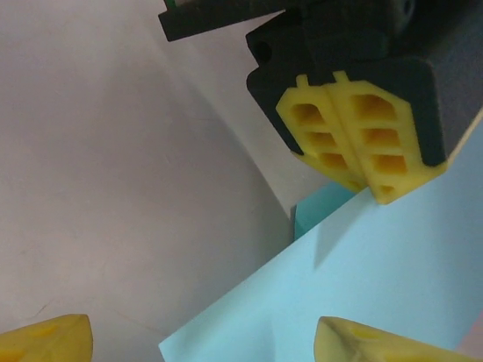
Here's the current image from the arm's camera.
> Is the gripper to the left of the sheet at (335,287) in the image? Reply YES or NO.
YES.
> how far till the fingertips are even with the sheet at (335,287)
Looks like 3.3 cm.
